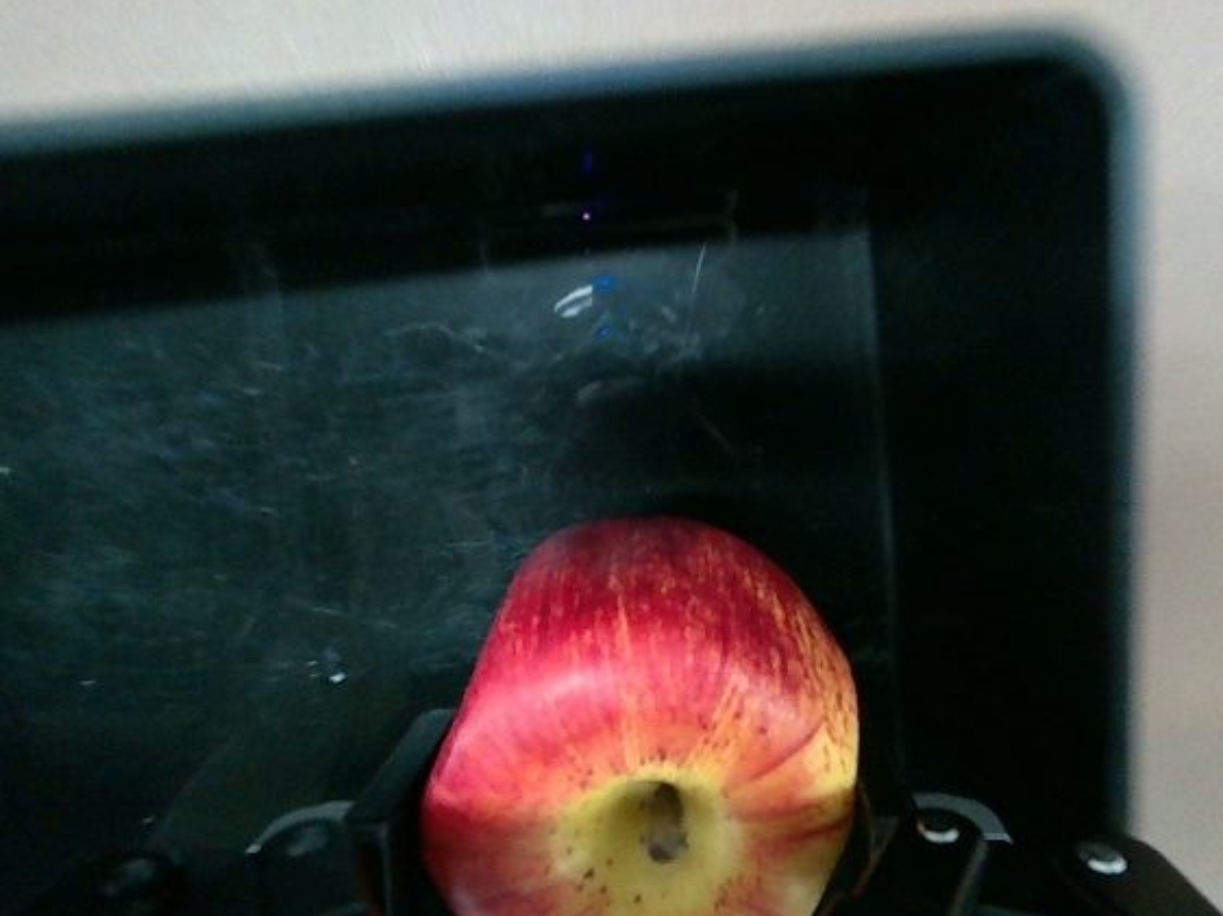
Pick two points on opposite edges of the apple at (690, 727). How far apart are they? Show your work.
Actual span ≈ 6.0 cm
Endpoints: (451, 727), (858, 727)
Apparent span = 858 − 451 = 407 px
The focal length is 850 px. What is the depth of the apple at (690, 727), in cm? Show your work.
Depth = focal length × actual span ÷ apparent span = 850 × 6.0 ÷ 407 = 12.5 cm
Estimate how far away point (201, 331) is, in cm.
20.0
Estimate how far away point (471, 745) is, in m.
0.120
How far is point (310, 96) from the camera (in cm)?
19.1
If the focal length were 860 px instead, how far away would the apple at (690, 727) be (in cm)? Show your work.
Depth = focal length × actual span ÷ apparent span = 860 × 6.0 ÷ 407 = 12.7 cm
